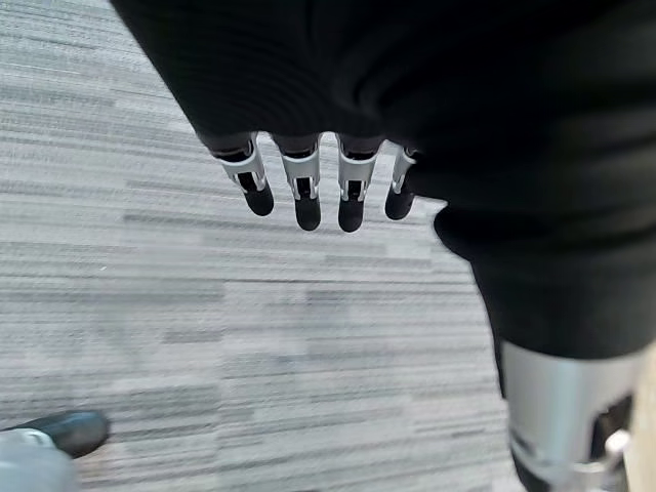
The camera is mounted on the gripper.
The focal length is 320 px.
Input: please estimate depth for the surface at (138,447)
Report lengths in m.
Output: 0.47
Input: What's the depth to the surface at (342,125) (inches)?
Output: 3
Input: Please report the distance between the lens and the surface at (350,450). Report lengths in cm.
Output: 56
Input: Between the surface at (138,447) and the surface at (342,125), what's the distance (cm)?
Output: 56
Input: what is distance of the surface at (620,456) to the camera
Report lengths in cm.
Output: 7
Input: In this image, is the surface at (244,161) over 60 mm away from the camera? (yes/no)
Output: yes
